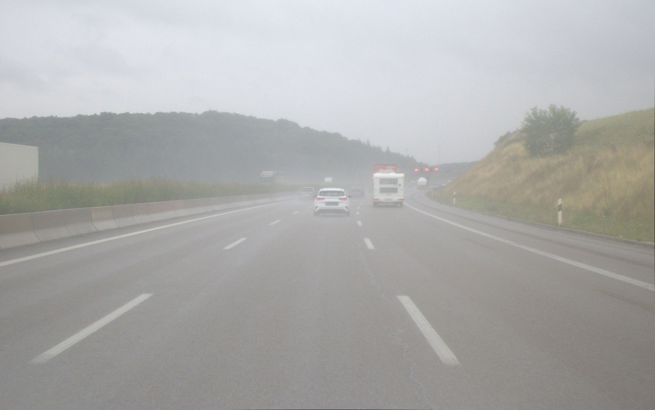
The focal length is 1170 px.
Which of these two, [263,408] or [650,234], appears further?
[650,234]

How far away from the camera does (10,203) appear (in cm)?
2855

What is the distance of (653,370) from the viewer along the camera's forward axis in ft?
32.1

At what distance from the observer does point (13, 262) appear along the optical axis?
22.5m

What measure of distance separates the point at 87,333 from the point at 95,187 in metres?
27.9

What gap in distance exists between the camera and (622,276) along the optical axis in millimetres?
19952

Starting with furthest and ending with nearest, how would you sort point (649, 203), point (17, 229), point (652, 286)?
point (649, 203), point (17, 229), point (652, 286)

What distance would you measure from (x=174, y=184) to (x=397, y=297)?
1616 inches

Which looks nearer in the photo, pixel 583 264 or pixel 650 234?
pixel 583 264

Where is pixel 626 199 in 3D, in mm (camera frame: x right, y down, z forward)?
(12533, -72, 48659)

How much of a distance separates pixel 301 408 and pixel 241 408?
1.38 feet

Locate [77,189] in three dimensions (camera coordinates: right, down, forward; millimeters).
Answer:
(-7863, -352, 37156)

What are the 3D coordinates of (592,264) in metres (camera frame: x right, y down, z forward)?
(5.22, 1.25, 22.88)

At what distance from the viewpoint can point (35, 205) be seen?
1174 inches

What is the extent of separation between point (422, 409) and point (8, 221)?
65.8 feet

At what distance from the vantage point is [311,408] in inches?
312

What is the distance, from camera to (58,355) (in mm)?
10455

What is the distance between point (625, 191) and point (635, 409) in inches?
1764

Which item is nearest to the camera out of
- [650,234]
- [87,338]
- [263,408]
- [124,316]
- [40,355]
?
[263,408]

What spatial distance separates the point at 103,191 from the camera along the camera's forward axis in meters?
40.1

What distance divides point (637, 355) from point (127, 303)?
6.95 m

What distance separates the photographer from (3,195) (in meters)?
28.6

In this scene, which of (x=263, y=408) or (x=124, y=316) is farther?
(x=124, y=316)
